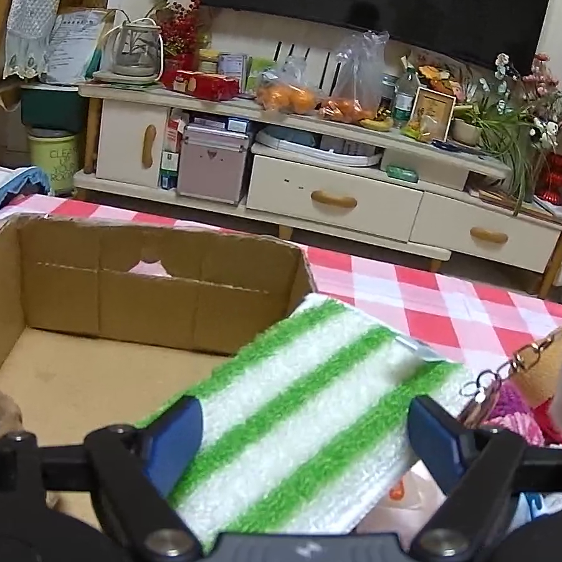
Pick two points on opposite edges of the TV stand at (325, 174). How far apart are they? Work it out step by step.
Physical size ≈ 32.4 cm
Endpoints: (313, 231), (337, 123)
Size in the image = √((337 − 313)² + (231 − 123)²) = 111 px
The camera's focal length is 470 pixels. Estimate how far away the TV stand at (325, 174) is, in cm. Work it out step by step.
Distance from the camera = focal length × physical size ÷ size in the image = 470 × 32.4 ÷ 111 = 137.2 cm
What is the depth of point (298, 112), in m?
1.225
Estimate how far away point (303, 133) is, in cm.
129.7
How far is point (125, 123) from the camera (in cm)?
124.5
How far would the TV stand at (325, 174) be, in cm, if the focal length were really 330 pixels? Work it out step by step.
Distance from the camera = focal length × physical size ÷ size in the image = 330 × 32.4 ÷ 111 = 96.3 cm
